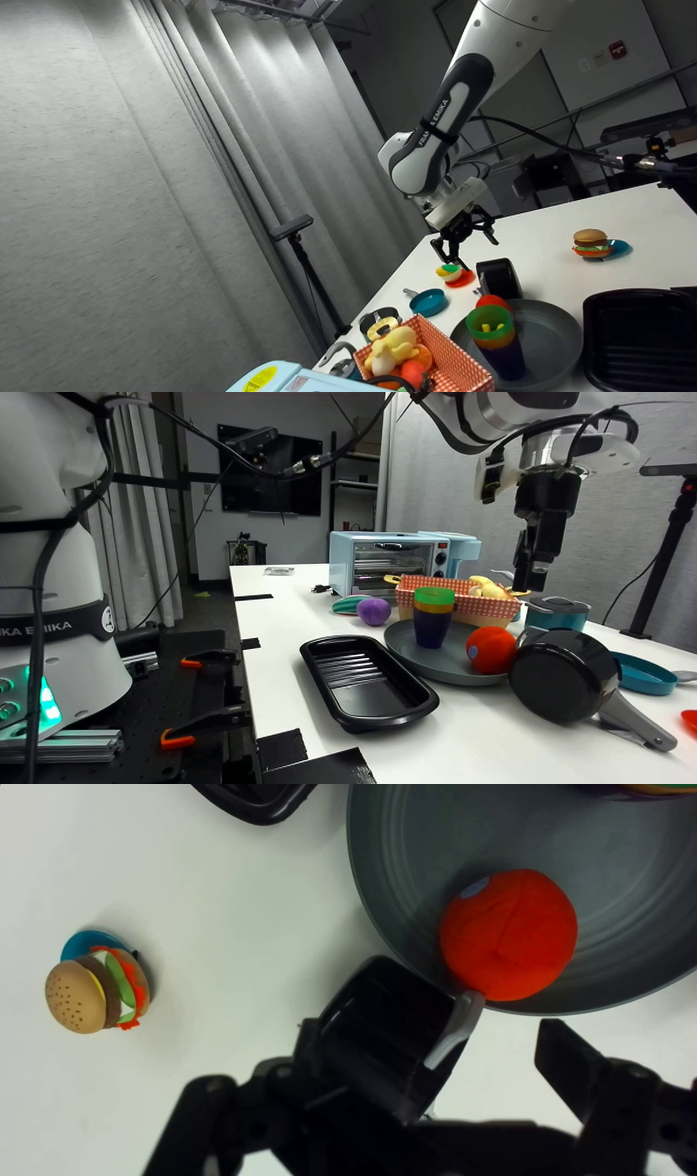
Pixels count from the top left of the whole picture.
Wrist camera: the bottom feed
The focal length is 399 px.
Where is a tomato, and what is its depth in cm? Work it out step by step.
Pixel: (509, 936)
Edge pixels: (483, 886), (540, 990)
Apparent size = √((540 - 483)² + (990 - 886)²) = 119 px
True size ≈ 7.0 cm
Depth = focal length × true size / apparent size = 399 × 7.0 / 119 = 23.5 cm
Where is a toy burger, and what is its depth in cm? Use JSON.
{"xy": [82, 996], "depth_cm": 32.4}
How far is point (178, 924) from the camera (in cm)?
36.5
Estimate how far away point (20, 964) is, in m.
0.43
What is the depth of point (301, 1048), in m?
0.13
